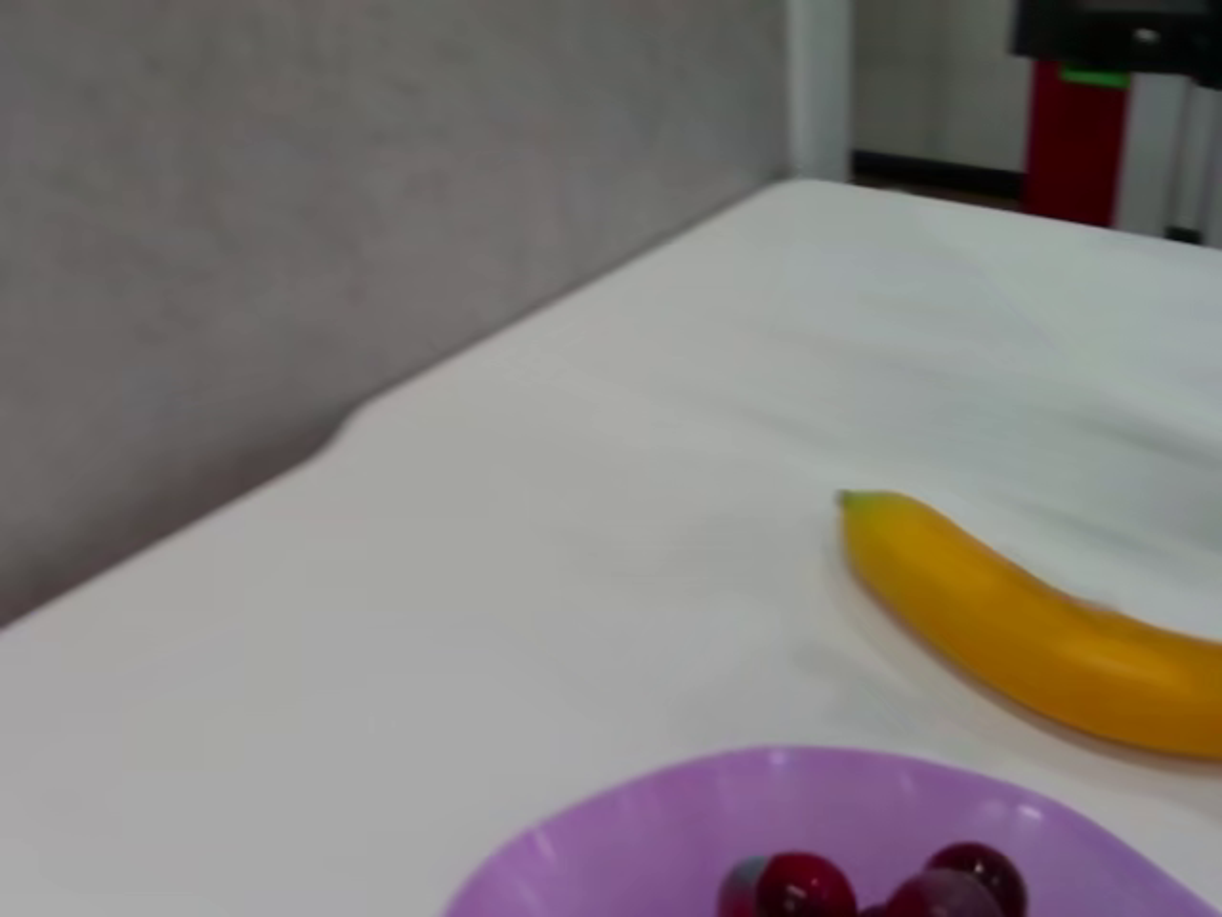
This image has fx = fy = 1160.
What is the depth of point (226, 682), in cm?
46.4
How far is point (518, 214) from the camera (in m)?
0.688
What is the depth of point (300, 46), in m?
0.558
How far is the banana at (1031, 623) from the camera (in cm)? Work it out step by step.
Actual size ≈ 4.3 cm
Edge pixels: (1000, 692), (1049, 587)
Size in pixels = √((1049 - 1000)² + (692 - 587)²) = 116 px
Distance from the camera = focal length × actual size / size in pixels = 1160 × 4.3 / 116 = 43.0 cm
